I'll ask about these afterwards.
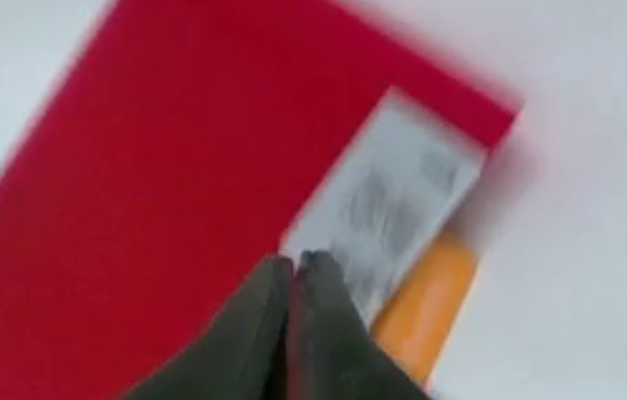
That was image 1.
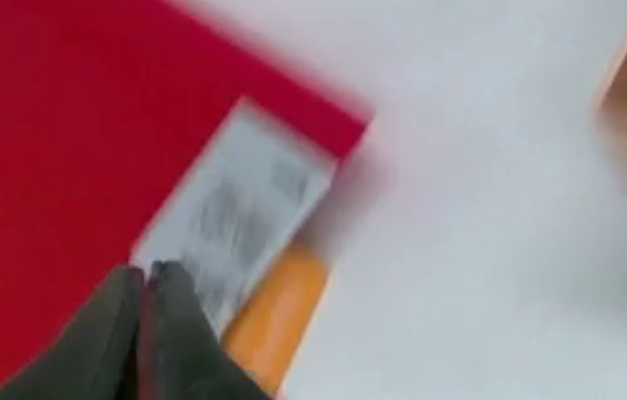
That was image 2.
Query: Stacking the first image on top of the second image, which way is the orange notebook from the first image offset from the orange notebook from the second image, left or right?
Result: right
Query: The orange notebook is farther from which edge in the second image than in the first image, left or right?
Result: right
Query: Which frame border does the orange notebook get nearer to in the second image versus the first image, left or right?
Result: left
